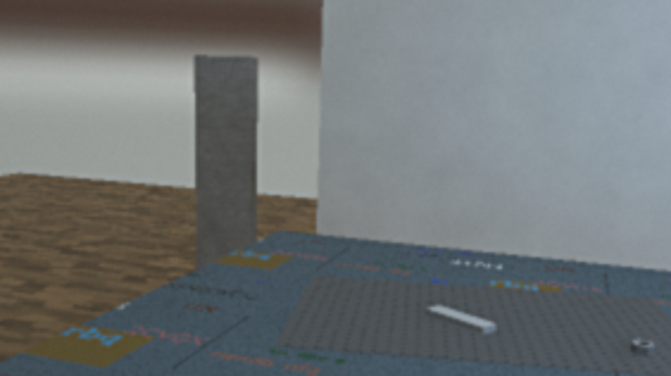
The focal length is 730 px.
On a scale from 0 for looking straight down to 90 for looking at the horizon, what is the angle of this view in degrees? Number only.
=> 82
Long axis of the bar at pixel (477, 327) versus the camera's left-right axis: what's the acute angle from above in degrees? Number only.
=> 48
